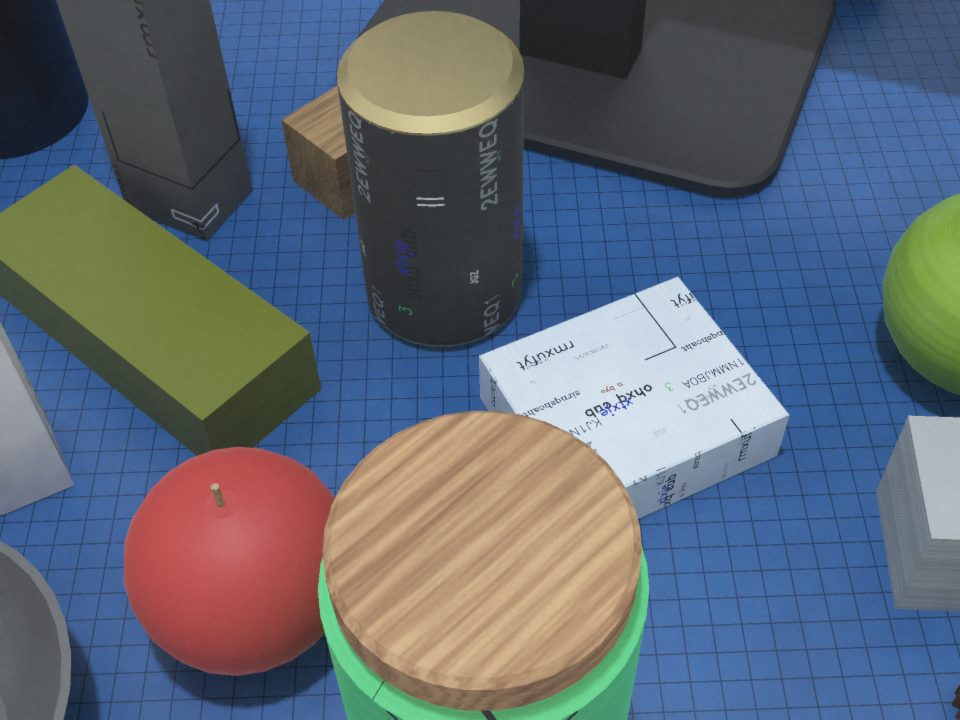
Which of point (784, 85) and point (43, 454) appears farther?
point (784, 85)

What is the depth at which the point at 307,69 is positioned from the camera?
2.056 feet

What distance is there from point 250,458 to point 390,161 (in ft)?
0.372

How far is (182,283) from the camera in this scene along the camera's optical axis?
489 millimetres

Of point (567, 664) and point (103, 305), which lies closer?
point (567, 664)

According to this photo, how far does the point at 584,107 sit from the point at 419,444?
1.067 ft

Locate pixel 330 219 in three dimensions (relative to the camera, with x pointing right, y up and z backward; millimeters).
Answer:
(-67, 63, -560)

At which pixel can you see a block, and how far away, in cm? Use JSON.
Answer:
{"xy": [153, 315], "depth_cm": 47.9}

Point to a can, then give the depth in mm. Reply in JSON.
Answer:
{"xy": [436, 173], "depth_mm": 433}

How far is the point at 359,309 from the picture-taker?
0.527 m

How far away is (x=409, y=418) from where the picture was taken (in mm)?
491

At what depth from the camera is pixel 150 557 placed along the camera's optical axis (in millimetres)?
385

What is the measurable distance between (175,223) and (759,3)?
314mm

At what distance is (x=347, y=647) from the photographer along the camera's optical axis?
28.8 cm

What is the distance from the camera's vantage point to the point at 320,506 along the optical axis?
1.314 feet

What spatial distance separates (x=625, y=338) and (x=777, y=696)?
14.2 centimetres

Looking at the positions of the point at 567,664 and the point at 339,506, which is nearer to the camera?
the point at 567,664

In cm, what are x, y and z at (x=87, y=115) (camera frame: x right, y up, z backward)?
(-19.2, 11.9, -60.8)

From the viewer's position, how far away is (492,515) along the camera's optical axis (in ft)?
0.951
